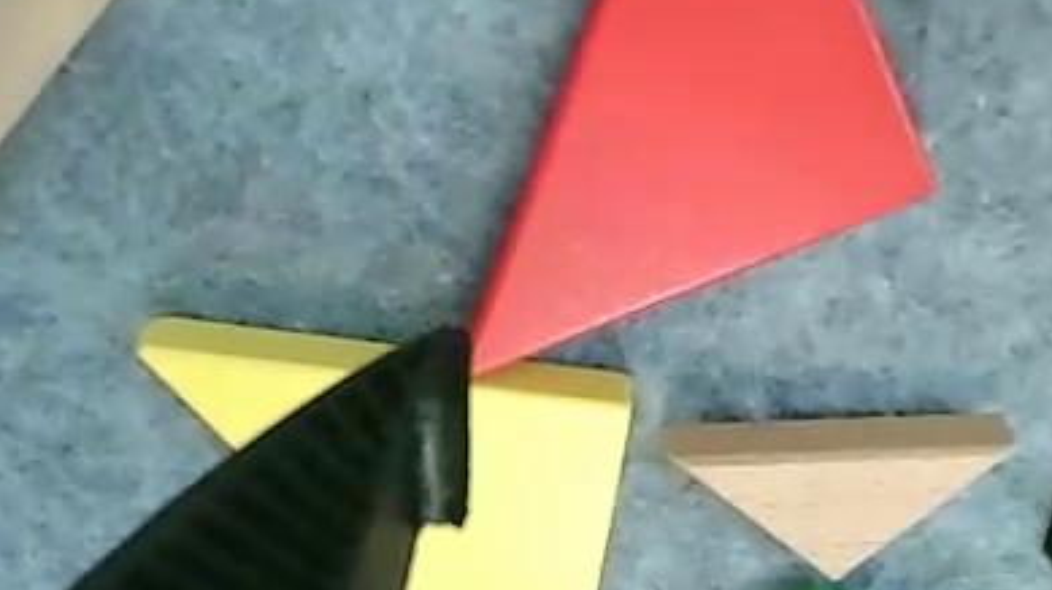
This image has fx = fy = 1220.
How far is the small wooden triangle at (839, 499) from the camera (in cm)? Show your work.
True span ≈ 2.4 cm
Edge pixels: (836, 417), (842, 577)
Apparent span = sqrt((842 - 836)^2 + (577 - 417)^2) = 160 px
Depth = focal length * true span / apparent span = 1220 * 2.4 / 160 = 18.3 cm
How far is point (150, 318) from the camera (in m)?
0.173
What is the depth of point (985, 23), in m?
0.156
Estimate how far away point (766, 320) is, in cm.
17.3
